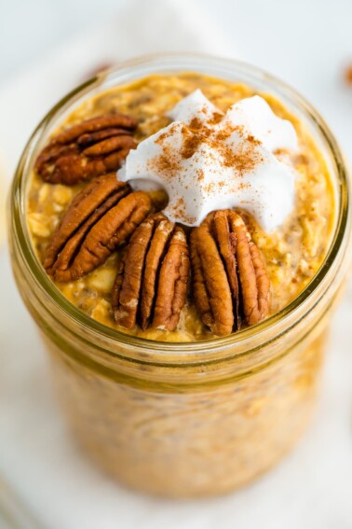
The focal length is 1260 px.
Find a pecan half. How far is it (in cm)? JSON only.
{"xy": [227, 273], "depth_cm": 28.4}
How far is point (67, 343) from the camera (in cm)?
29.7
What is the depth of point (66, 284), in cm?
29.2
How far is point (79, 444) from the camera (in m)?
0.358
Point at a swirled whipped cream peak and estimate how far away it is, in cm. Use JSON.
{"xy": [218, 160], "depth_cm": 29.1}
